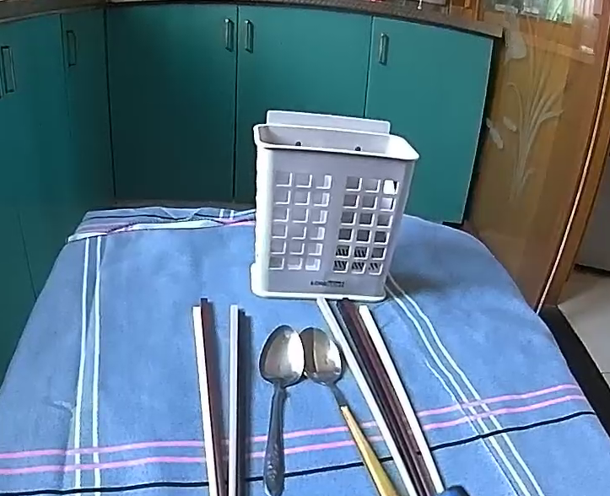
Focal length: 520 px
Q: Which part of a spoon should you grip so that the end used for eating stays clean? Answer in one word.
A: Handle
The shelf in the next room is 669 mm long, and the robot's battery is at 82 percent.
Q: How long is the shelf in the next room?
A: The shelf in the next room is 669 mm long.
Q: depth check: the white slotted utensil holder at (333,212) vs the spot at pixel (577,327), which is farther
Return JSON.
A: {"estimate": "spot at pixel (577,327)"}
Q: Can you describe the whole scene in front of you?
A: A white holder with square openings stands on a table covered with a blue striped cloth. Two spoons and several chopsticks, some pale and some dark, lie in front of it. Green cabinets line the background, with a brown wooden panel on the right.
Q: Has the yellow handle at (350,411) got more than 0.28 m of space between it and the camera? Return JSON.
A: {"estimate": true}
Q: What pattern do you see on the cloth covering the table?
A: Pink, white and dark stripes
